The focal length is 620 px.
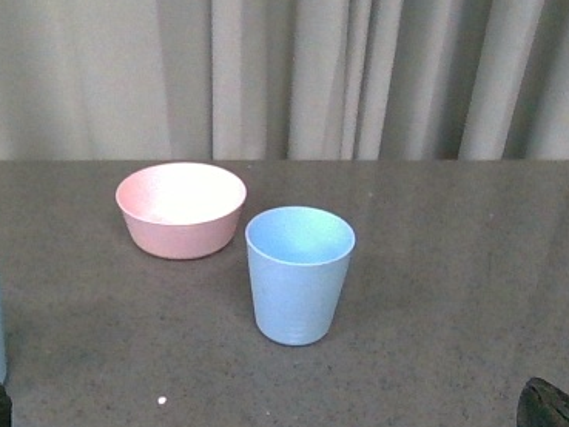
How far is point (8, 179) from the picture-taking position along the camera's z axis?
2.266 ft

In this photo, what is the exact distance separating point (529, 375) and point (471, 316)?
2.80 inches

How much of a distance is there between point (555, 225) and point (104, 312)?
0.455 metres

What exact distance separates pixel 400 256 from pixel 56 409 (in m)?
0.336

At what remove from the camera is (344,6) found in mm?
646

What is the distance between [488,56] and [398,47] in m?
0.102

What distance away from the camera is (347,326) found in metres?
0.486

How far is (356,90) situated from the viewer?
71.0 centimetres

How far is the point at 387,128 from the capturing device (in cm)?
76.2

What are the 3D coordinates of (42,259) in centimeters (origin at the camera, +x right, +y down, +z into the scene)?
(-22.3, 4.2, 54.3)

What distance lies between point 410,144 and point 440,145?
1.92 inches

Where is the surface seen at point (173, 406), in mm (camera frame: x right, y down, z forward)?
(-73, 128, 395)

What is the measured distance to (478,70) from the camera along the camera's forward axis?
2.448 ft

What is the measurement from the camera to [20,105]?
711 millimetres

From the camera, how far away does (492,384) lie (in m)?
0.436

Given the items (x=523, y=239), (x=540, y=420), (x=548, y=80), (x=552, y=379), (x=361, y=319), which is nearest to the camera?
(x=540, y=420)

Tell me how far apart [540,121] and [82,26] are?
1.765 ft

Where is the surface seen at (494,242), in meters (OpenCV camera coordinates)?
(0.199, 0.029, 0.612)

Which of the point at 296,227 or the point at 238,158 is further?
the point at 238,158

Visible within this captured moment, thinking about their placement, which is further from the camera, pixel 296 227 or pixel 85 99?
pixel 85 99

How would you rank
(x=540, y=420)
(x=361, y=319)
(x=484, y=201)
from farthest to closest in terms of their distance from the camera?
(x=484, y=201) > (x=361, y=319) > (x=540, y=420)

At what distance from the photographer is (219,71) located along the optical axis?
682 millimetres

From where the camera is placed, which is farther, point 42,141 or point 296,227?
point 42,141
